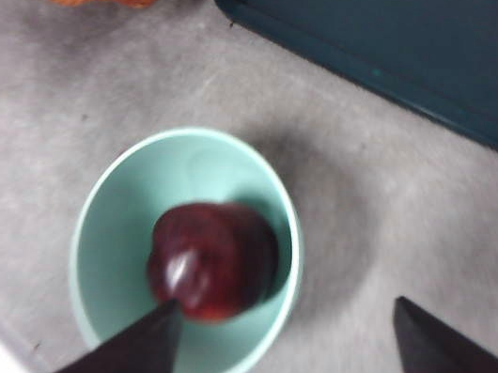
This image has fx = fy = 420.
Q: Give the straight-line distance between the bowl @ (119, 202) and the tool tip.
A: About 14.5 centimeters.
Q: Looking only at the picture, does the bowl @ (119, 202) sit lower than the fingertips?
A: No.
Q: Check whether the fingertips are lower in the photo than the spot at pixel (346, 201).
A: Yes.
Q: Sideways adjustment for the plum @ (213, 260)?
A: Roughly 3.3 centimeters to the left for the plum @ (213, 260).
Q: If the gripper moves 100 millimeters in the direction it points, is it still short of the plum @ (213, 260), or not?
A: no
